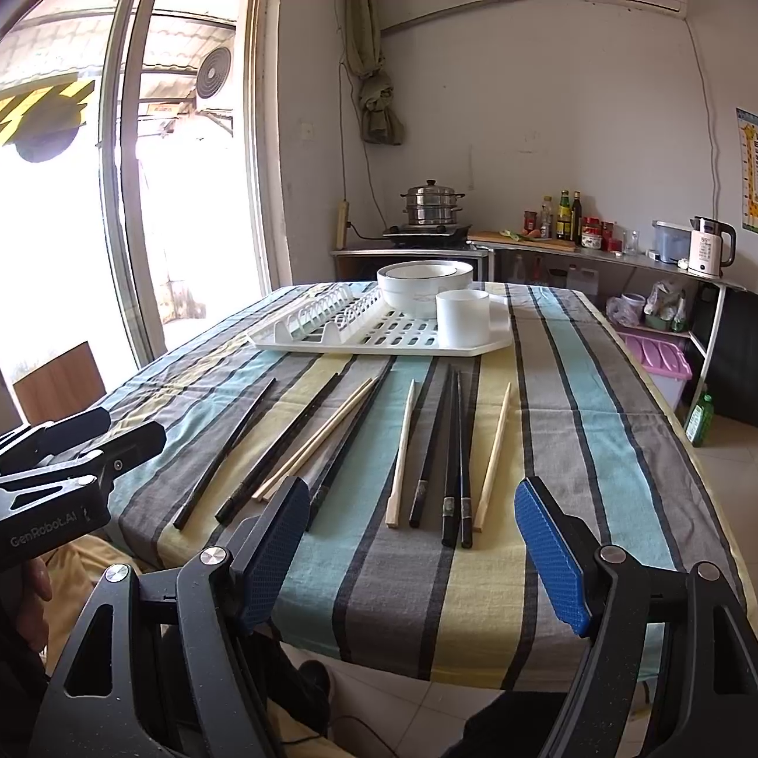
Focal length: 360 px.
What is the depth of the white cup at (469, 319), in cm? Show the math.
True size ~ 6.4 cm
Opposite edges: (437, 319), (489, 319)
Size in the image = 489 - 437 = 52 px
Distance from the camera = focal length * true size / size in the image = 360 * 6.4 / 52 = 44.3 cm
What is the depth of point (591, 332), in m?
0.507
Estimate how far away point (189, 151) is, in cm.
214.1
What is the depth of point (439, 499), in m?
0.243
